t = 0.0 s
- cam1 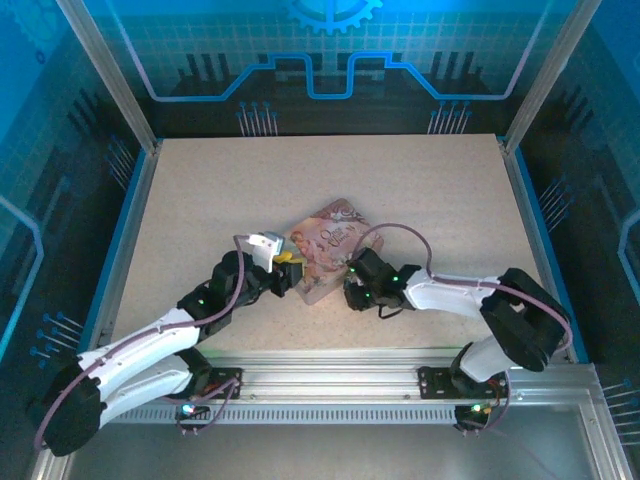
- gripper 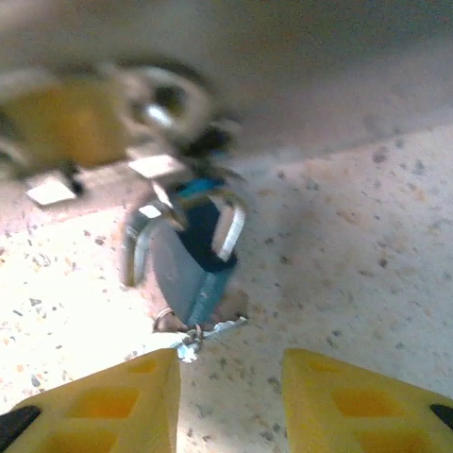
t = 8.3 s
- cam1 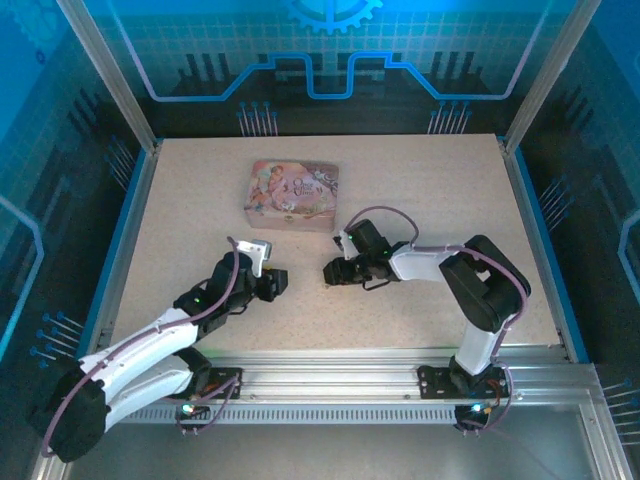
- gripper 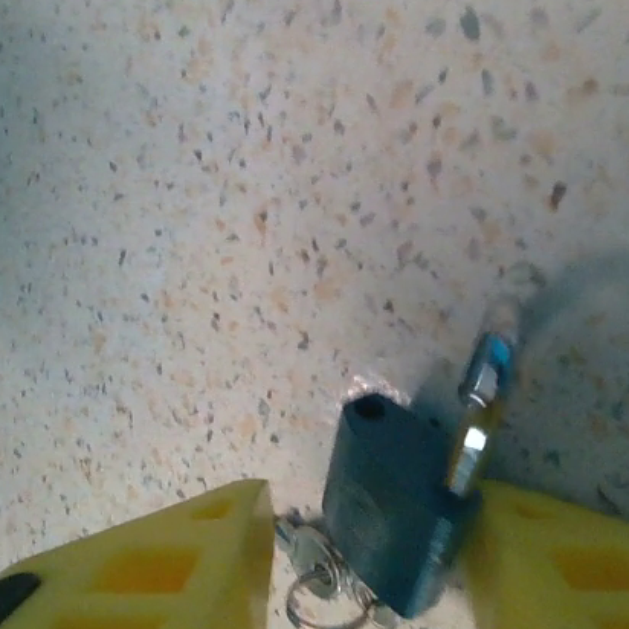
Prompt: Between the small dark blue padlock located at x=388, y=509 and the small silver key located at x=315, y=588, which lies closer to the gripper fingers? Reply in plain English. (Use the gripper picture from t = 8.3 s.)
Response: Relative to the fingertips, the closer of the small dark blue padlock located at x=388, y=509 and the small silver key located at x=315, y=588 is the small dark blue padlock.

